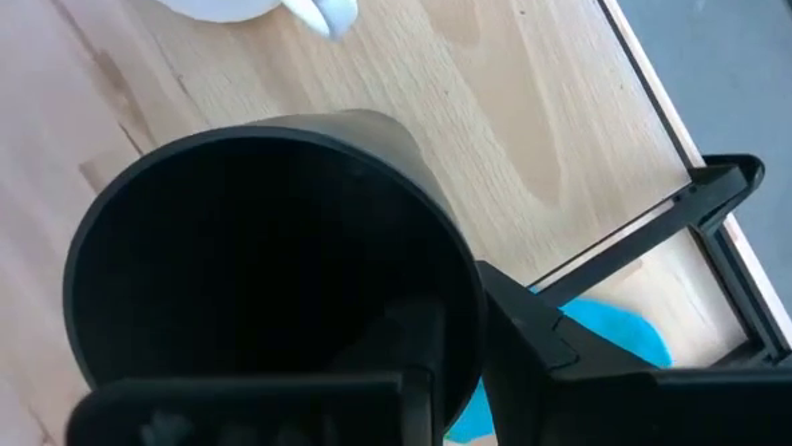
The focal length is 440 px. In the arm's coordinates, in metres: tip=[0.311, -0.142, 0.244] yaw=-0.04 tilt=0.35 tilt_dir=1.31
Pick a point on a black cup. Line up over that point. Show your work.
Black cup: pixel (272, 227)
Spot straight below the gripper: (430, 238)
Error right in the image ≈ -0.060 m
Error up in the image ≈ 0.011 m
Image right, in the arm's axes = (cos(yaw), sin(yaw)) = (cos(-0.04), sin(-0.04)) = (0.999, -0.040)
Image up, in the arm's axes = (-sin(yaw), cos(yaw)) = (0.040, 0.999)
Move = error right * image right + error up * image up = -0.060 * (0.999, -0.040) + 0.011 * (0.040, 0.999) = (-0.059, 0.013) m
Goal = tip + move = (0.311, -0.142) + (-0.059, 0.013) = (0.252, -0.129) m
Length of the move = sqrt((-0.059)^2 + 0.013^2) = 0.060 m
Already lined up (within 0.02 m)? 0.060 >= 0.02, so no
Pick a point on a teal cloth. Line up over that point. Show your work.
Teal cloth: pixel (617, 324)
Spot straight below the gripper: (430, 238)
Error right in the image ≈ 0.176 m
Error up in the image ≈ -0.089 m
Image right, in the arm's axes = (cos(yaw), sin(yaw)) = (cos(-0.04), sin(-0.04)) = (0.999, -0.040)
Image up, in the arm's axes = (-sin(yaw), cos(yaw)) = (0.040, 0.999)
Move = error right * image right + error up * image up = 0.176 * (0.999, -0.040) + (-0.089) * (0.040, 0.999) = (0.172, -0.096) m
Goal = tip + move = (0.311, -0.142) + (0.172, -0.096) = (0.483, -0.238) m
Length of the move = sqrt(0.172^2 + (-0.096)^2) = 0.197 m
Already lined up (within 0.02 m)? 0.197 >= 0.02, so no
